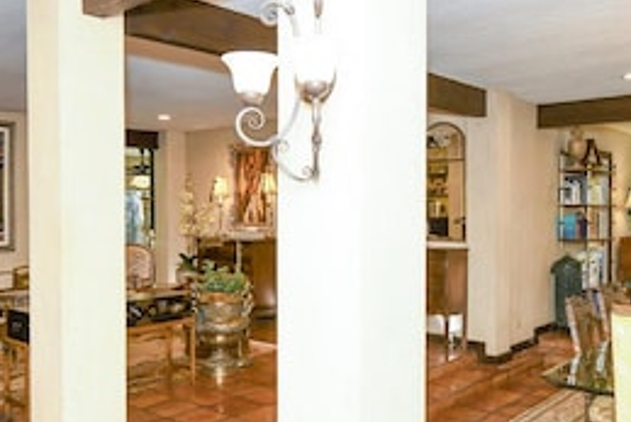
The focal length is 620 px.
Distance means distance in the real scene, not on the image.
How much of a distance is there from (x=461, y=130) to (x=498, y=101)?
46cm

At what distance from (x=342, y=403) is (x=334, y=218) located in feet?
1.53

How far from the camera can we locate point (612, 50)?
4.09m

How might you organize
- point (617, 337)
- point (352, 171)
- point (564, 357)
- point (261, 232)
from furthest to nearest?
point (261, 232)
point (564, 357)
point (617, 337)
point (352, 171)

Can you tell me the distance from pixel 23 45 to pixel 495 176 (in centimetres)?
390

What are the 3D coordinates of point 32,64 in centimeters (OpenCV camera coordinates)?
(-120, -62, 268)

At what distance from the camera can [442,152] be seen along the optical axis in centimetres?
746

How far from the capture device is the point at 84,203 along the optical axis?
8.38ft

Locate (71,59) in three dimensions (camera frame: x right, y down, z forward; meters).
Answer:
(-0.98, -0.61, 2.53)

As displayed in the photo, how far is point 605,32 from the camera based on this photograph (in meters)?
3.72

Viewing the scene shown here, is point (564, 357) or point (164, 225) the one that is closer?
point (564, 357)

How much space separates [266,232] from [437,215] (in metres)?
2.14

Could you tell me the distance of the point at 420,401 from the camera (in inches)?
67.2

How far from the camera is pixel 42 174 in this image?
2.59 meters

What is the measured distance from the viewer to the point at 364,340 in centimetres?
152

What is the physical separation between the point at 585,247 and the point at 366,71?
7.36m

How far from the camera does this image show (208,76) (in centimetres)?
527

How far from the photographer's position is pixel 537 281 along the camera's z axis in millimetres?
6323

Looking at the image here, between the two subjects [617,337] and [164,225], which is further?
[164,225]

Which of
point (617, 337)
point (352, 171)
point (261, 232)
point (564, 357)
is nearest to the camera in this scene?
point (352, 171)

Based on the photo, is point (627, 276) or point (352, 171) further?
point (627, 276)

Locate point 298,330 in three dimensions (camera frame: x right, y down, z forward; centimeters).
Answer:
(-4, 32, 166)

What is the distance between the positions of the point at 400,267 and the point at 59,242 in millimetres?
1528
